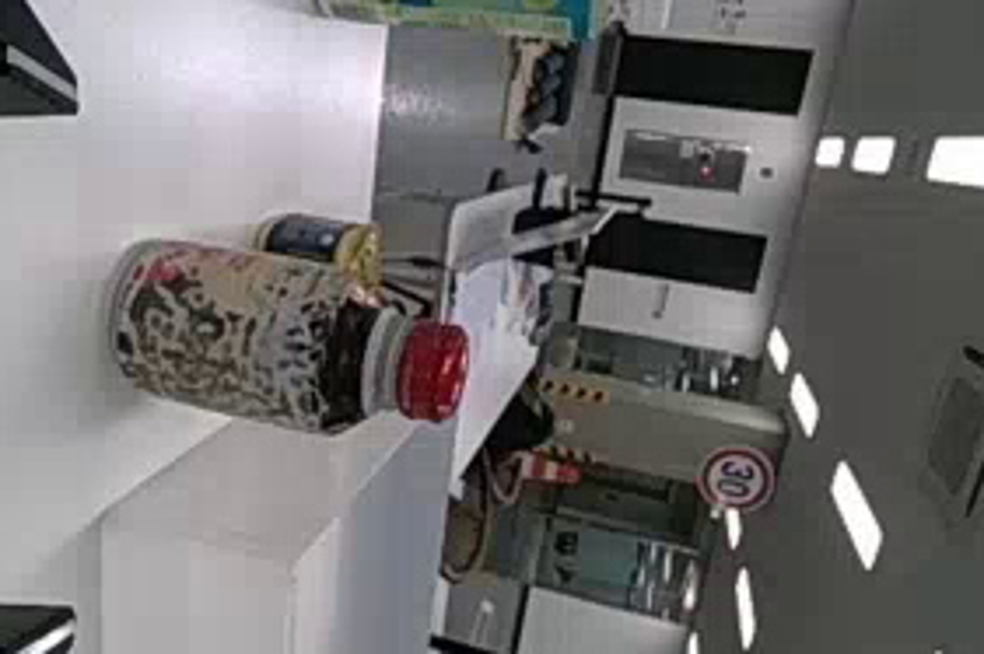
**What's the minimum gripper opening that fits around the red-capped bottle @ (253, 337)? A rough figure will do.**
approx. 0.06 m

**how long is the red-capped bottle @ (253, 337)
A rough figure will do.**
approx. 0.13 m

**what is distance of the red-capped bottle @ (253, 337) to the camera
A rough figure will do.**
approx. 0.27 m

